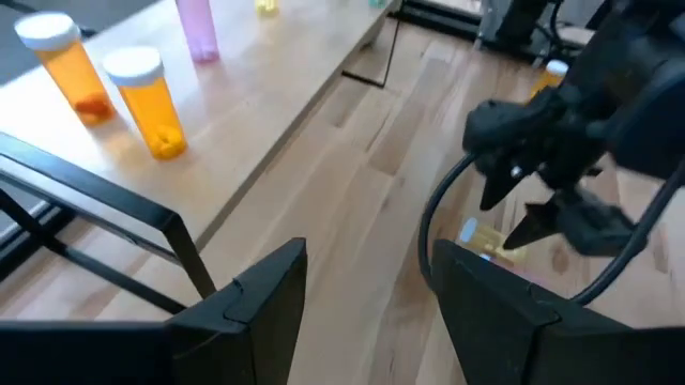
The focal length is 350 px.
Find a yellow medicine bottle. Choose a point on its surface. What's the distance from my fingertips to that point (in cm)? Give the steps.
Where the fingertips would meet: at (377, 255), depth ≈ 11.0 cm
Yellow medicine bottle: at (132, 64), depth ≈ 17.1 cm
Ahead = object depth - fingertip depth = 17.1 - 11.0 = 6.1 cm
Right of the fingertips ≈ -11.6 cm
Down from the fingertips ≈ -8.4 cm
Total distance = √(ahead² + right² + down²) = √(6.1² + (-11.6)² + (-8.4)²) = 15.6 cm
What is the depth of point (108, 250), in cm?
32.8
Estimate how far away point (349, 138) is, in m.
0.451
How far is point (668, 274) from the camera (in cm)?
36.9
